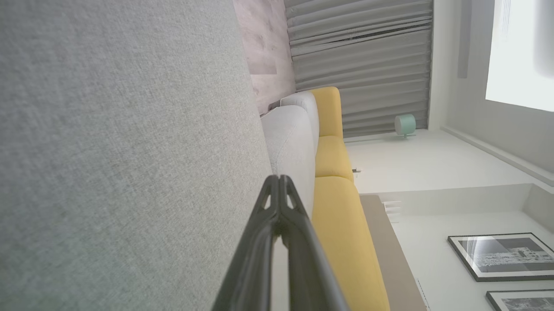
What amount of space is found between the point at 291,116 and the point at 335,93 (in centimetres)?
183.7

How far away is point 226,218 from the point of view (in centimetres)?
21.4

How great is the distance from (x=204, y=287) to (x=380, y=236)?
1568mm

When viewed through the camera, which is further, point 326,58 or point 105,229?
point 326,58

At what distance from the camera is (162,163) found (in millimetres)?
145

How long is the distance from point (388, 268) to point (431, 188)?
106.0cm

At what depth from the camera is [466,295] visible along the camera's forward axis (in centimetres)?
124.1

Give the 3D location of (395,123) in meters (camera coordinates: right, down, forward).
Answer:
(1.765, -0.618, 3.108)

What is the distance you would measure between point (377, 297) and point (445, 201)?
1.595 meters

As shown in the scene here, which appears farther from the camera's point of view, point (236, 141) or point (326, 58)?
point (326, 58)

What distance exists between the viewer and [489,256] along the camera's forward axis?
142.8 cm

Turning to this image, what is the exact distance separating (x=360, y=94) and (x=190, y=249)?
3.755 metres

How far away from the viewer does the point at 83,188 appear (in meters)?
0.099

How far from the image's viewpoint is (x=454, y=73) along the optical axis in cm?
297.0

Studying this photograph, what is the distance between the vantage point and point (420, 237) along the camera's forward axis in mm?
1737

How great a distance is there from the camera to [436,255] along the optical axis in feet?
5.093

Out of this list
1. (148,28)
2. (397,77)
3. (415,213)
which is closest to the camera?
(148,28)

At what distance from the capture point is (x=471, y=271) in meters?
1.373

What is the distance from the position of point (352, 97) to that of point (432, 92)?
1.174m

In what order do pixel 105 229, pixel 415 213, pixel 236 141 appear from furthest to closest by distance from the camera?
1. pixel 415 213
2. pixel 236 141
3. pixel 105 229

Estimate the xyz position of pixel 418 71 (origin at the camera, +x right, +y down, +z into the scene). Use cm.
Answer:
(214.9, -142.9, 314.0)

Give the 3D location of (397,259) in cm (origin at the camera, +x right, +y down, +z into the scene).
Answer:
(73.6, 58.1, 126.8)

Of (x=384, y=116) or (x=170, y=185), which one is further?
(x=384, y=116)
